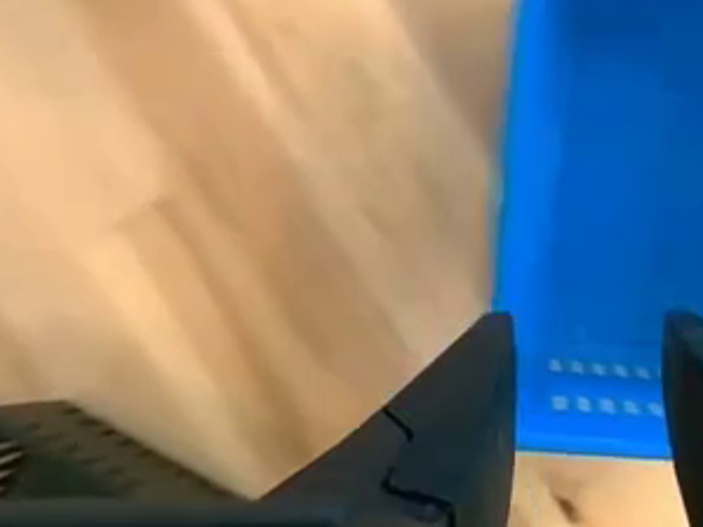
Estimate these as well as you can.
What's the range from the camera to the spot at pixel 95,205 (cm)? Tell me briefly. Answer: Maybe 29 cm.
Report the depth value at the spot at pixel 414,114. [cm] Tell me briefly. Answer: 27 cm, roughly.
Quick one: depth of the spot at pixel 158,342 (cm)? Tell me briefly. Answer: 29 cm from the camera.
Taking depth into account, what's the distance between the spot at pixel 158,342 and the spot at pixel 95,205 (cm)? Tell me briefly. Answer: It comes to 5 cm.
